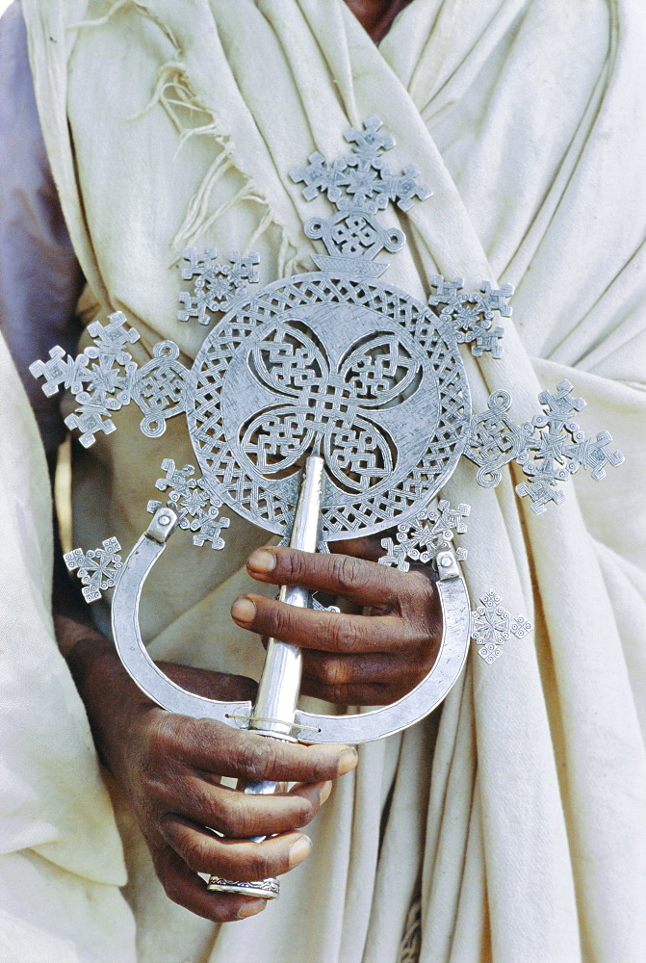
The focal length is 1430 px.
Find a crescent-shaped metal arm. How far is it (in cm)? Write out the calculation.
Position in the image: (302, 718)
Edge pixels: (115, 629), (455, 681)
Apparent span = sqrt((455 - 115)^2 + (681 - 629)^2) = 344 px
Actual span: about 15.5 cm
Distance = focal length * actual span / apparent span = 1430 * 15.5 / 344 = 64.4 cm
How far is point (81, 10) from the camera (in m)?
0.772
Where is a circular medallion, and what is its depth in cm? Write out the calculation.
Position in the image: (328, 403)
Edge pixels: (188, 412), (469, 399)
Apparent span = sqrt((469 - 188)^2 + (412 - 399)^2) = 281 px
Actual span: about 13.6 cm
Distance = focal length * actual span / apparent span = 1430 * 13.6 / 281 = 69.2 cm
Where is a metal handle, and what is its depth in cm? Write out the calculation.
Position in the image: (281, 666)
Edge pixels: (246, 894), (316, 458)
Apparent span = sqrt((316 - 246)^2 + (894 - 458)^2) = 442 px
Actual span: about 19.7 cm
Distance = focal length * actual span / apparent span = 1430 * 19.7 / 442 = 63.7 cm
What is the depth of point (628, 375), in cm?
77.5
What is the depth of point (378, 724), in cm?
63.3
